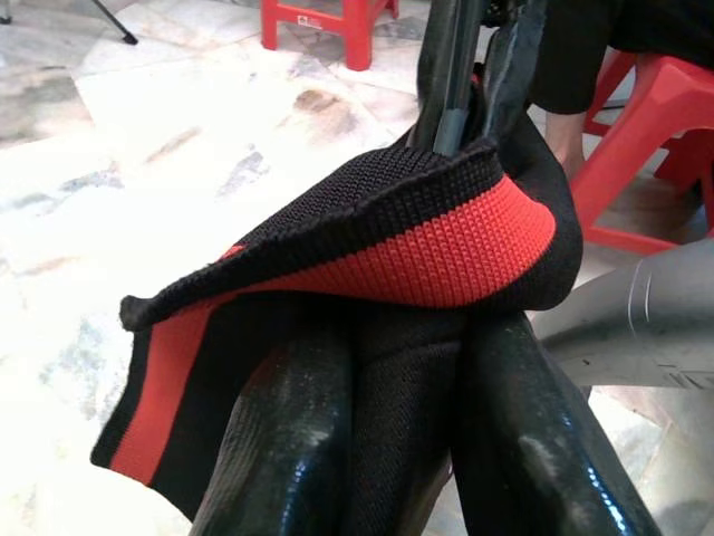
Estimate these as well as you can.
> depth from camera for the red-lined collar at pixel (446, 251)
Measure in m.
0.060
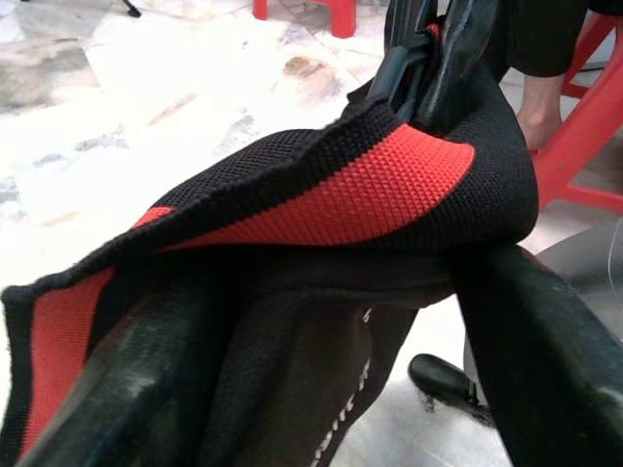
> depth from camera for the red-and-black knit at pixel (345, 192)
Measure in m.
0.061
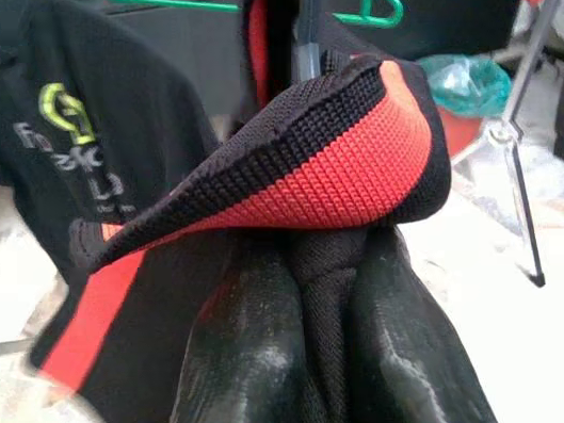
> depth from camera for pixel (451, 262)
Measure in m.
0.972
